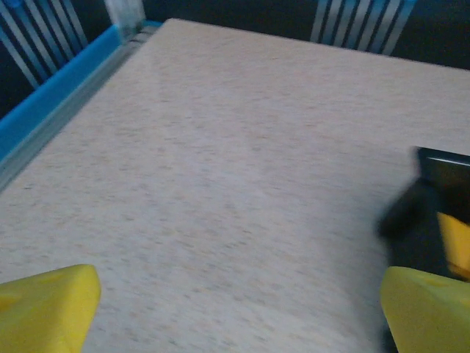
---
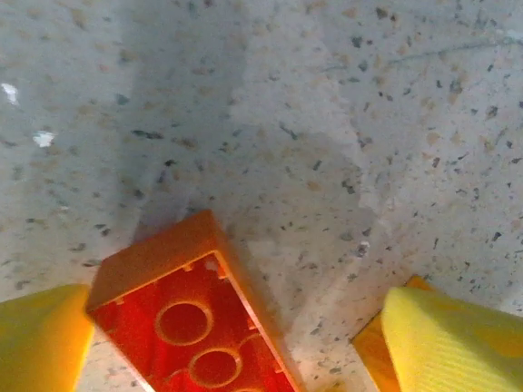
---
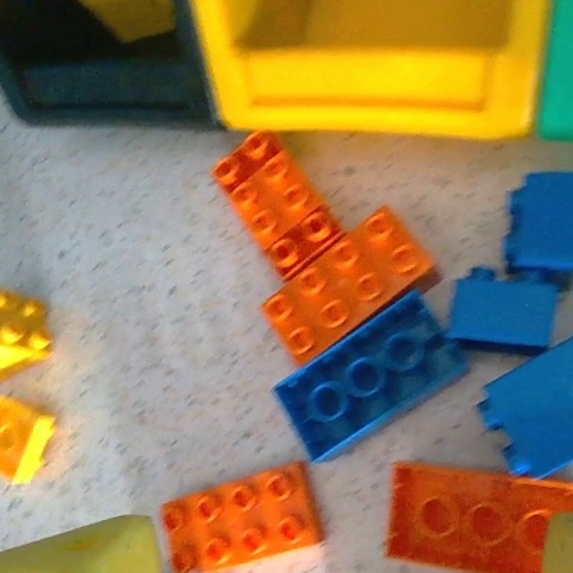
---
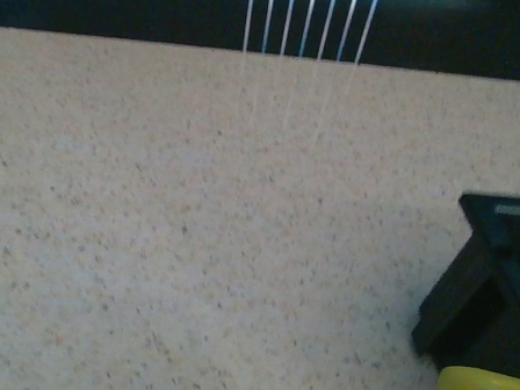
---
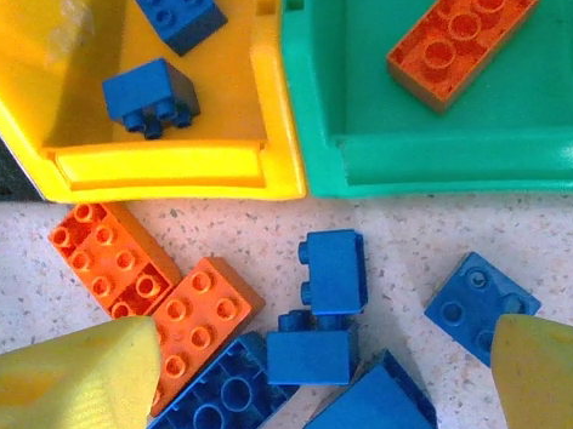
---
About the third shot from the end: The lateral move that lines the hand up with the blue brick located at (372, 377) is 0.4 inches to the right.
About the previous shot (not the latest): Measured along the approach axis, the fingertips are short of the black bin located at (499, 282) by 3.0 inches.
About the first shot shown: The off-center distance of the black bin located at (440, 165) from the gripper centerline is 5.9 inches to the right.
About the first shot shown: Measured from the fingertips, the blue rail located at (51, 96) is 16.8 inches away.
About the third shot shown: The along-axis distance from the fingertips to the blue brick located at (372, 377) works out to 3.9 inches.
